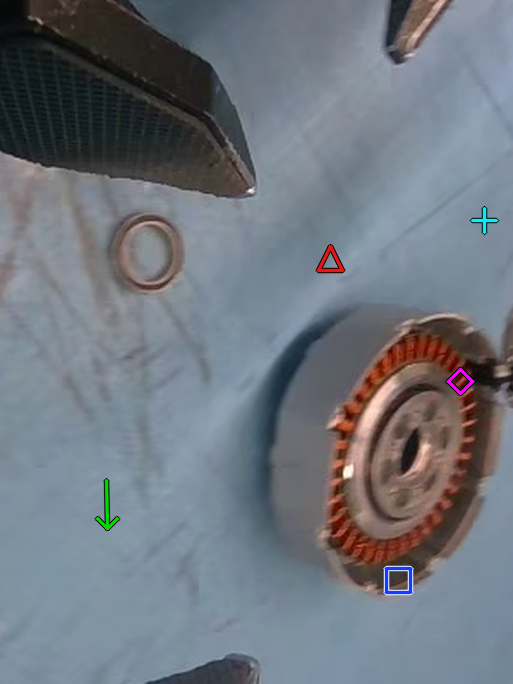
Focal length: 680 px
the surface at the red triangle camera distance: 22.3 centimetres.
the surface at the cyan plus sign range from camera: 27.3 centimetres.
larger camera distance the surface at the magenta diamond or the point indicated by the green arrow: The surface at the magenta diamond.
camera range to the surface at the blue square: 22.7 centimetres.
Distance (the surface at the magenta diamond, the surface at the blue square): 7.2 centimetres.
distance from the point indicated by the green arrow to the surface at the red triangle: 10.8 centimetres.
